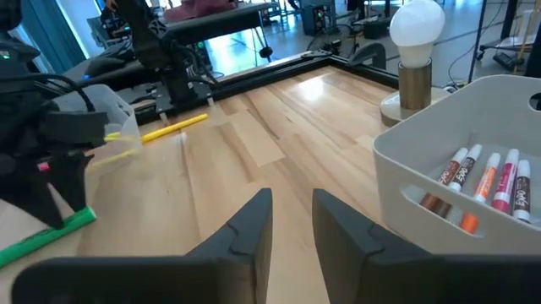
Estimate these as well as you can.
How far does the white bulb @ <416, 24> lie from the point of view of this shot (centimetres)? 31.6 centimeters.
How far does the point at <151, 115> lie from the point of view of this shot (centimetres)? 59.6 centimeters.
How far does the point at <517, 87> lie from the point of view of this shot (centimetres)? 27.3 centimeters.
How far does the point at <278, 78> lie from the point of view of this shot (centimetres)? 65.3 centimeters.
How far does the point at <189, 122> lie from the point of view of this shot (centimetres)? 53.8 centimeters.
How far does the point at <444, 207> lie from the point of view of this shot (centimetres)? 21.2 centimeters.
